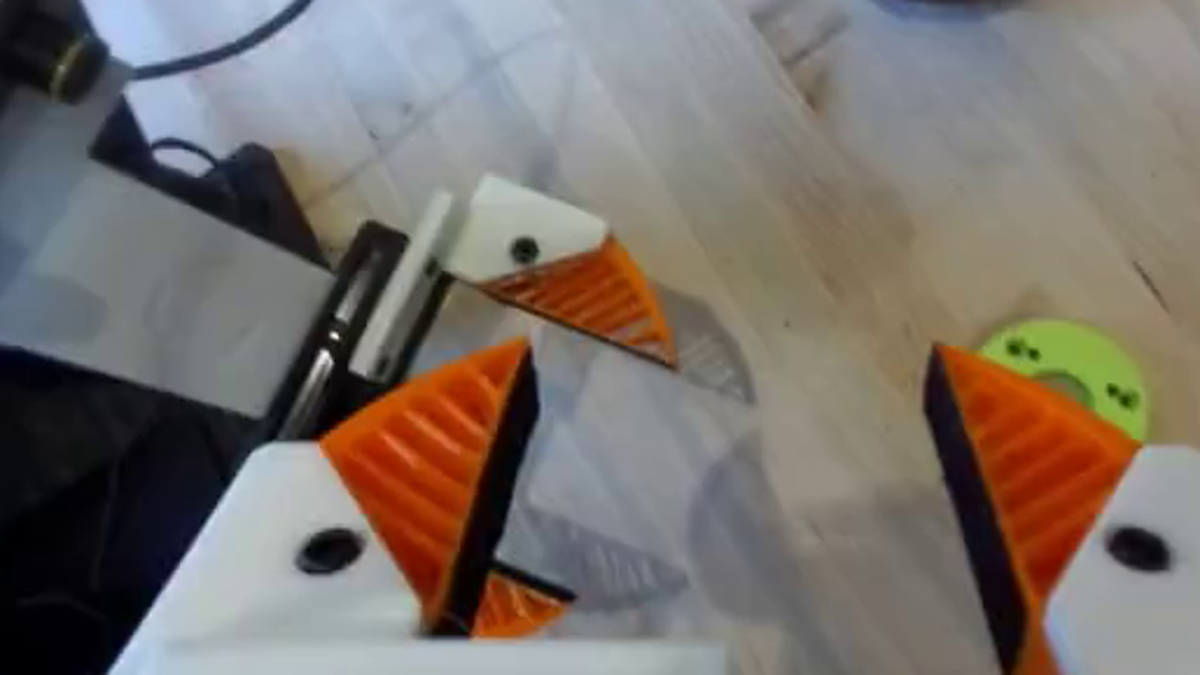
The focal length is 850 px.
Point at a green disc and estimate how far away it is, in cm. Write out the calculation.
Pixel: (1058, 351)
Edges: (1012, 327), (1147, 402)
Apparent size = sqrt((1147 - 1012)^2 + (402 - 327)^2) = 154 px
True size ≈ 7.1 cm
Depth = focal length * true size / apparent size = 850 * 7.1 / 154 = 39.2 cm
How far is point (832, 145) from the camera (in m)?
0.472
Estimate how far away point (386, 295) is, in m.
0.297
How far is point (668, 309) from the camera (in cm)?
47.7
